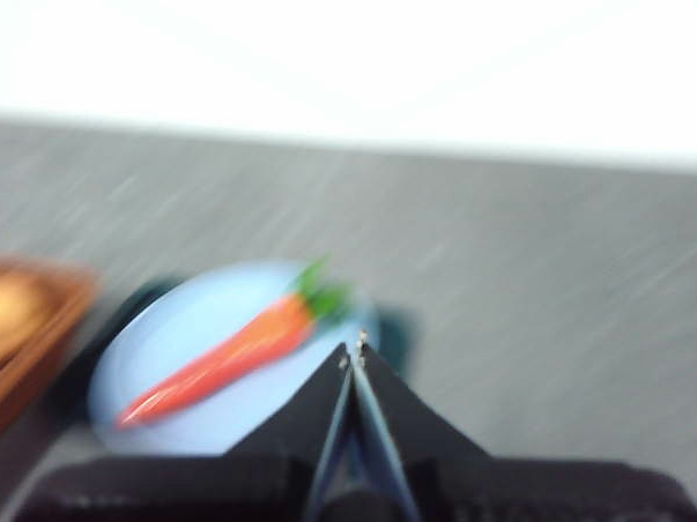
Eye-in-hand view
**Estimate the distance from the camera to the carrot at pixel [229, 355]. In centimeters, please. Number only.**
39.2

**At what distance from the camera does the plate at pixel [148, 350] appear? In centimeters, please. Number only.**
42.3

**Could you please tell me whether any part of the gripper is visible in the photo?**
Yes, it is.

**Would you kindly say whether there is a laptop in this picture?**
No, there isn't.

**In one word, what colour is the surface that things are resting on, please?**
Grey

